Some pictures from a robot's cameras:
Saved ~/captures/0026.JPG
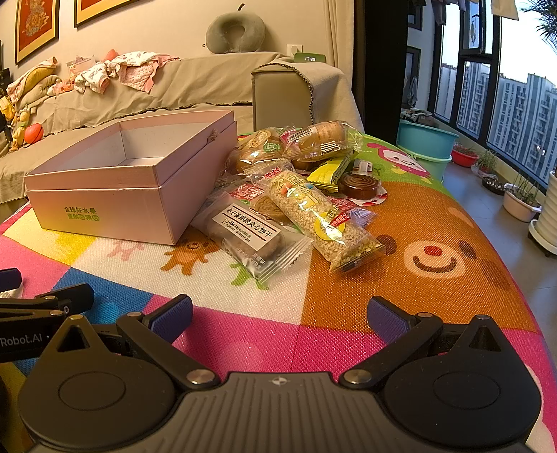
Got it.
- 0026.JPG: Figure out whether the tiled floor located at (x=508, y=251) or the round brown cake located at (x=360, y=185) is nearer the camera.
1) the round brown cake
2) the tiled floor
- 1
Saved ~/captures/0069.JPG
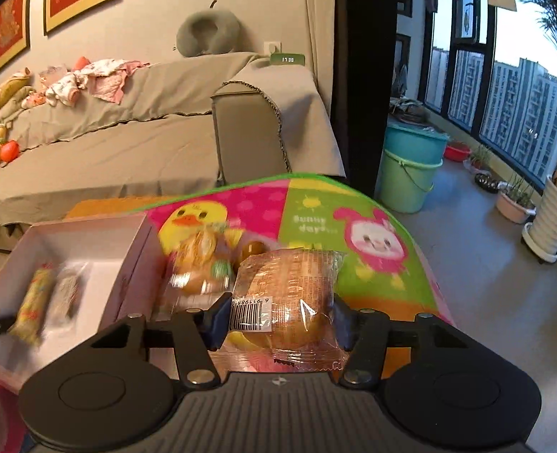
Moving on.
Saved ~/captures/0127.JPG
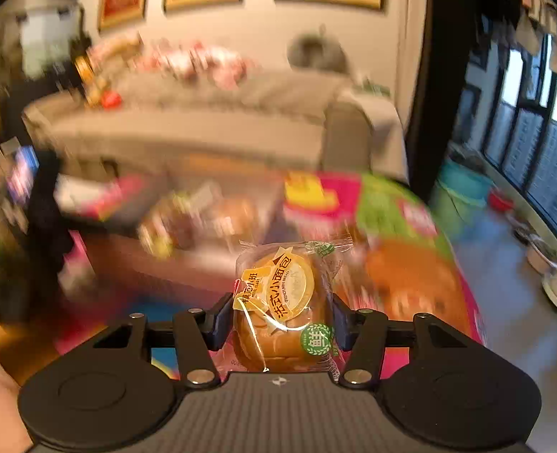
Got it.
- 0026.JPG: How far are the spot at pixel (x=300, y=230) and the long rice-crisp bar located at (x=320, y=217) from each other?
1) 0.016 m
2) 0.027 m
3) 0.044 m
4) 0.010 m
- 2
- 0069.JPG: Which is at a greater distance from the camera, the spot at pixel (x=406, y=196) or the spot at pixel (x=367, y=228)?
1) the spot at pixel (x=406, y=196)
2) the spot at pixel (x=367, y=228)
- 1
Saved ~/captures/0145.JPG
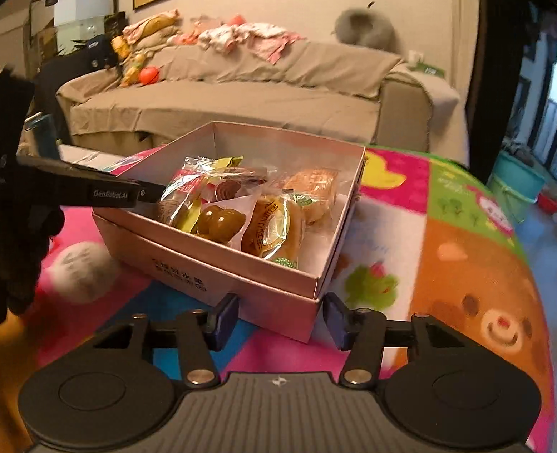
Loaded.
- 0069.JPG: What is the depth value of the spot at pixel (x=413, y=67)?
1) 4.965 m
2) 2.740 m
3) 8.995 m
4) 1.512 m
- 2
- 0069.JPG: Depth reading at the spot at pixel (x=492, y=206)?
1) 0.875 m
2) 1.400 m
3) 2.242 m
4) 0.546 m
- 2
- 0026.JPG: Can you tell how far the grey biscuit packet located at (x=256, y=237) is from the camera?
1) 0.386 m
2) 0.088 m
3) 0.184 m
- 3
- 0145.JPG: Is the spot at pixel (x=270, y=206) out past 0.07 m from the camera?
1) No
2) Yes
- 2
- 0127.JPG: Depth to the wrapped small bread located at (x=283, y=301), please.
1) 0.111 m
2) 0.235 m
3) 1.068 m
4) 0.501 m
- 1
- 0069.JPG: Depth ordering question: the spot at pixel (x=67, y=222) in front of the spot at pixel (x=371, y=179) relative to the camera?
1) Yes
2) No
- 1
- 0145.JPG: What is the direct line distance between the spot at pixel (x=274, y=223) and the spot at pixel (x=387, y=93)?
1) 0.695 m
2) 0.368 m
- 1
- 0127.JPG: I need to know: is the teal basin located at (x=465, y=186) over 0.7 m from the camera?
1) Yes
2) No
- 1
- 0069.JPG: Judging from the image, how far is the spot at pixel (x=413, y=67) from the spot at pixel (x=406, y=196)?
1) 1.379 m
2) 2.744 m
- 2
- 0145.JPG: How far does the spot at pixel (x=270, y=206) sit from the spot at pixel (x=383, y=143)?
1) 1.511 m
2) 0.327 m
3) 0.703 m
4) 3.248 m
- 3
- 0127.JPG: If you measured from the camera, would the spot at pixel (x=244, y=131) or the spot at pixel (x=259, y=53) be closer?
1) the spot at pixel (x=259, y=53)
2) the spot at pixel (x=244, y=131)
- 2
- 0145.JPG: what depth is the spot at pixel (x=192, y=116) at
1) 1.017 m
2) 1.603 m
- 1
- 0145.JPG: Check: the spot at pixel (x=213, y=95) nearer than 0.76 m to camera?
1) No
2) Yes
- 1
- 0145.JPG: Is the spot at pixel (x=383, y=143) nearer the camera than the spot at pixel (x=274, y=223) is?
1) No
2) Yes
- 1
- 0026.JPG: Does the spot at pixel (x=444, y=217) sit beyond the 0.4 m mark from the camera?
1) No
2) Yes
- 1
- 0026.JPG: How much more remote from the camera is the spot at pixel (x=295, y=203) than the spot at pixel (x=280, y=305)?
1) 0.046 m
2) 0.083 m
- 1
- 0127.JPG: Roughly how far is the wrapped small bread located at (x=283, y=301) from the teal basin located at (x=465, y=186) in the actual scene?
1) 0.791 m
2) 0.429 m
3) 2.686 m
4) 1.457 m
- 4
